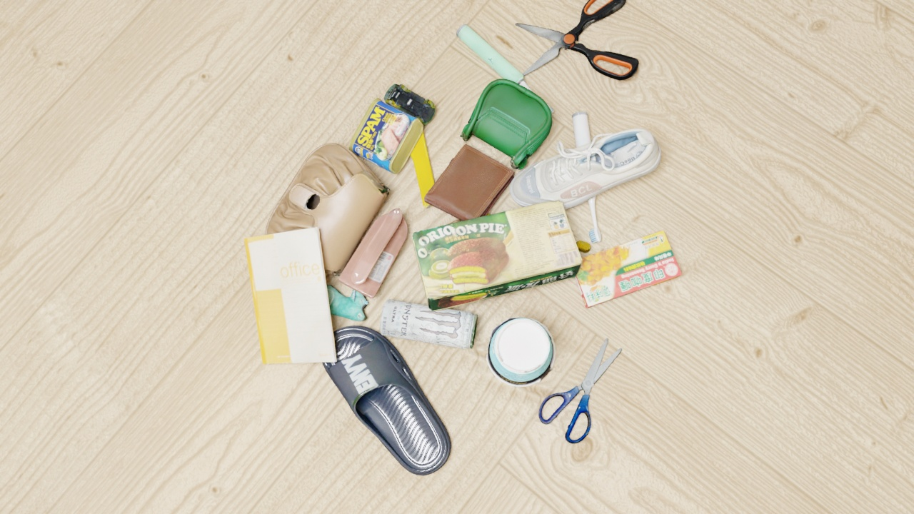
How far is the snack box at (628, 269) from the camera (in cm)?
103.4
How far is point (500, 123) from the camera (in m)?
1.042
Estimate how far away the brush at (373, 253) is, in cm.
103.7
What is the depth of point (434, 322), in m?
0.992
